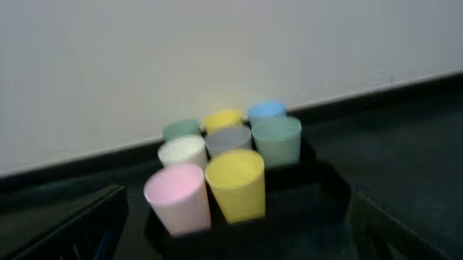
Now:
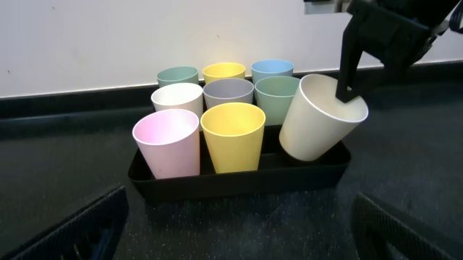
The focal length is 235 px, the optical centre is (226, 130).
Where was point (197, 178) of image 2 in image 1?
[208, 230]
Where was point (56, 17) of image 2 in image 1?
[69, 94]
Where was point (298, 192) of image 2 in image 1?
[307, 231]
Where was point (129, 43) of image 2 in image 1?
[134, 106]
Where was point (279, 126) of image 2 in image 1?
[278, 167]
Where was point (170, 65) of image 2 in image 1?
[173, 119]
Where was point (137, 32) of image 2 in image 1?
[141, 96]
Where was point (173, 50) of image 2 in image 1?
[174, 107]
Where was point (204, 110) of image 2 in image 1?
[208, 159]
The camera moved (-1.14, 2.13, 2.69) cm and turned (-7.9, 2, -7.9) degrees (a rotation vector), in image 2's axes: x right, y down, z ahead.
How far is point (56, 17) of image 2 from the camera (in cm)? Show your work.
Match in image 1: (69, 94)
Lens distortion: small
With the camera's turn undone = (69, 94) rotated by (7.9, -2, 7.9) degrees = (60, 35)
Disparity in y = 35 − 17 = 18 px
Pixels from centre = 35 − 130 = -95 px
Depth = (focal length × move down − pixels from centre × move ahead) / disparity = (235 × 2.13 − (-95) × 2.69) / 18 = (500.55 − (-255.55)) / 18 = 756.1 / 18 = 42.0 cm
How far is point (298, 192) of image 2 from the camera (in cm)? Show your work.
Match in image 1: (307, 231)
Lens distortion: small
With the camera's turn undone = (307, 231) rotated by (7.9, -2, 7.9) degrees = (283, 203)
Disparity in x = 283 − 298 = -15 px
Pixels from centre = 283 − 226 = 57 px
Depth = (focal length × move right − pixels from centre × move ahead) / disparity = (235 × (-1.14) − 57 × 2.69) / (-15) = (-267.9 − 153.33) / (-15) = -421.23 / (-15) = 28.1 cm
